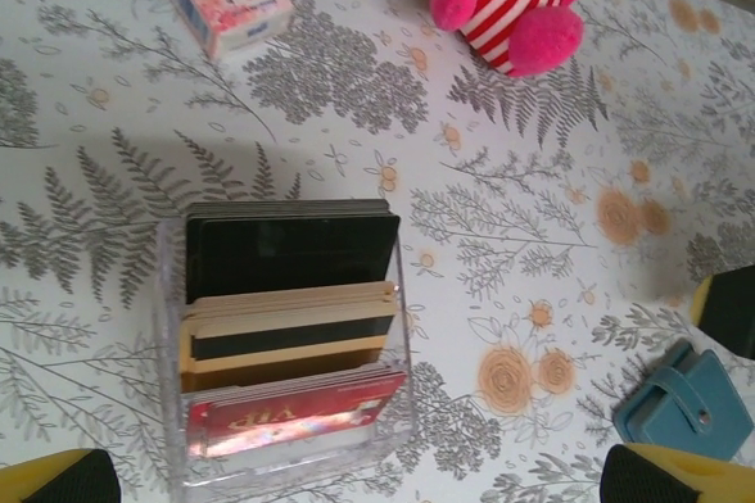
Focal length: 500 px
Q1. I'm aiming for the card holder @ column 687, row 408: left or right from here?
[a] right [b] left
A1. [a]

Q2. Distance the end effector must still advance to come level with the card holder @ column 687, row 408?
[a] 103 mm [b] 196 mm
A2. [b]

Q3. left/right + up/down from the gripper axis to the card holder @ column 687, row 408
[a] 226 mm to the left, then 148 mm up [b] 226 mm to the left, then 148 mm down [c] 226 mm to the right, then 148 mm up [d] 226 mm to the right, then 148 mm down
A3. [d]

